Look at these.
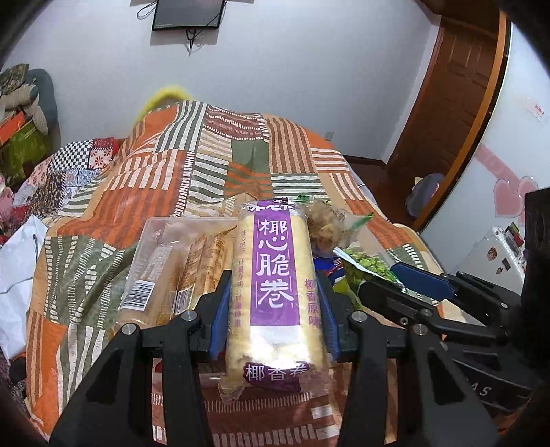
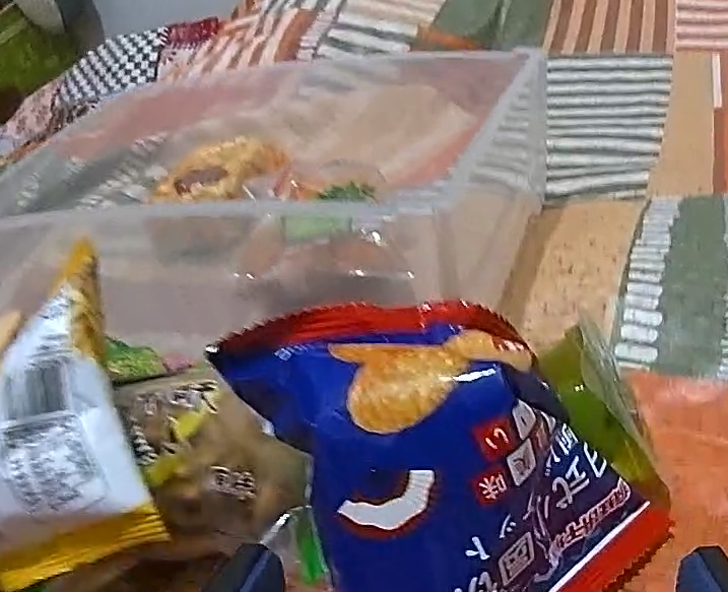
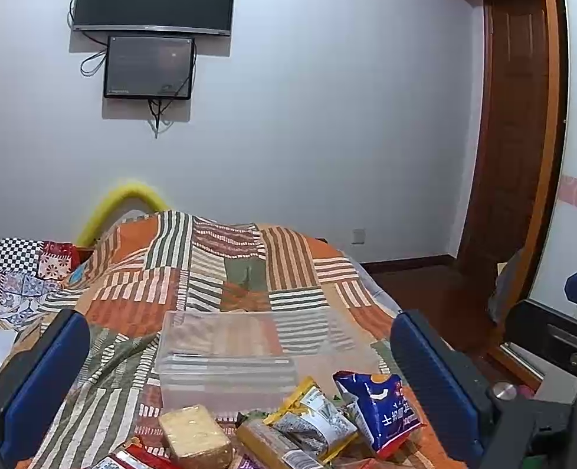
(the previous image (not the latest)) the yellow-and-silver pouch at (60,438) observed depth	137 millimeters.
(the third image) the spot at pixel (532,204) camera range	1797 millimeters.
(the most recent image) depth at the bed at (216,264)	828 millimeters.
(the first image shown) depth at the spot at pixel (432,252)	1109 millimeters.
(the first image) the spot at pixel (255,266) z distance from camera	103 millimeters.
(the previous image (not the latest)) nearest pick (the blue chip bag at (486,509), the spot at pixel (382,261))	The blue chip bag at (486,509).
